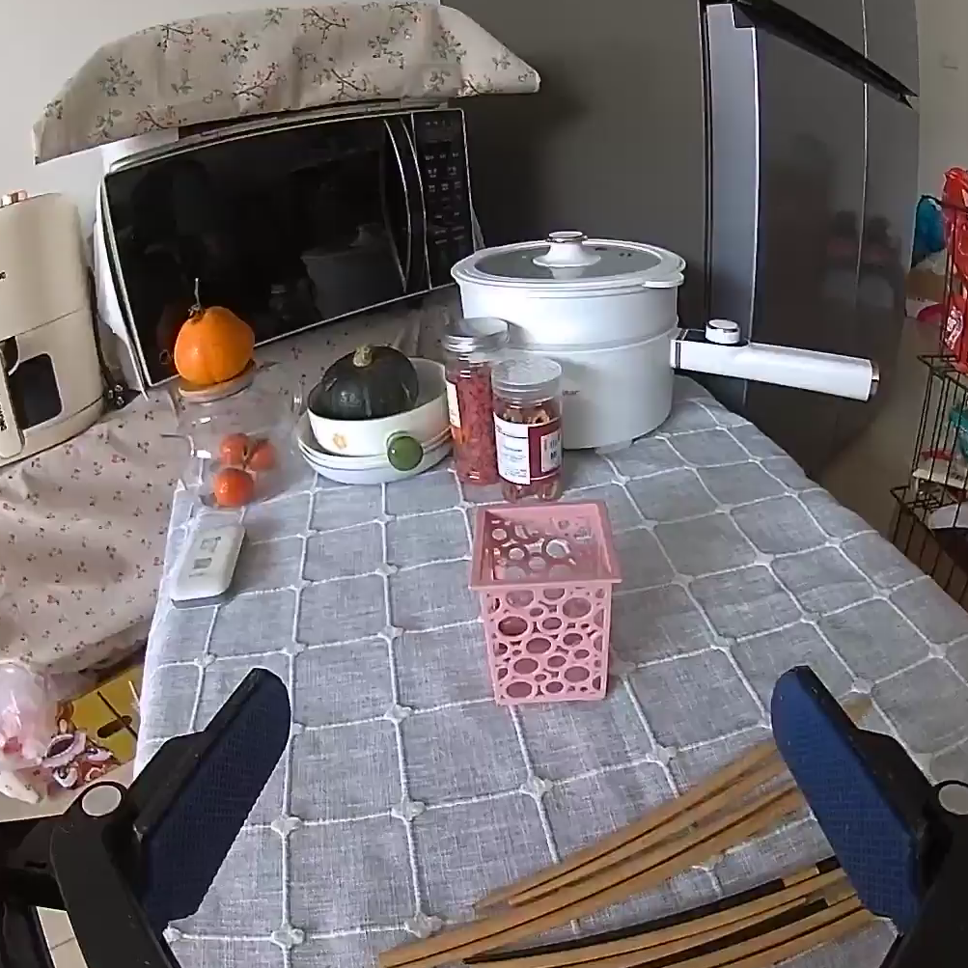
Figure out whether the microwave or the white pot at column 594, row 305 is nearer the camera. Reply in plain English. The white pot is the nearer one.
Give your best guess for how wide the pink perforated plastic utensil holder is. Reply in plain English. Just about 0.066 m.
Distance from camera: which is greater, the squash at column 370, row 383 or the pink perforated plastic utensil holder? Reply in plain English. Farther: the squash
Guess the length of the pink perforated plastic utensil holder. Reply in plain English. Somewhere around 0.115 m.
